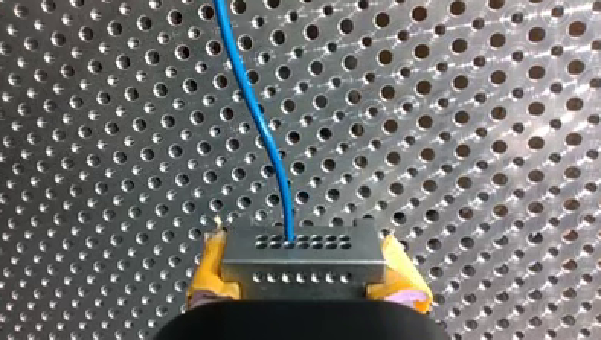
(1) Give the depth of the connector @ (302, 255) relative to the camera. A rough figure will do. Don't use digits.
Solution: One hundred twenty-four millimetres.
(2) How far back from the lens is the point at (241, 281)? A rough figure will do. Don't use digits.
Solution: One hundred twenty-four millimetres.
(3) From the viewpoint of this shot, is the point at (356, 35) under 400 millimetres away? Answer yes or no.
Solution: Yes.
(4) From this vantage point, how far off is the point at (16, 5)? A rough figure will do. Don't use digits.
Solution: Two hundred ninety-two millimetres.
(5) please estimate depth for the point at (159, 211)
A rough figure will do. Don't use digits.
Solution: Three hundred twenty-one millimetres.
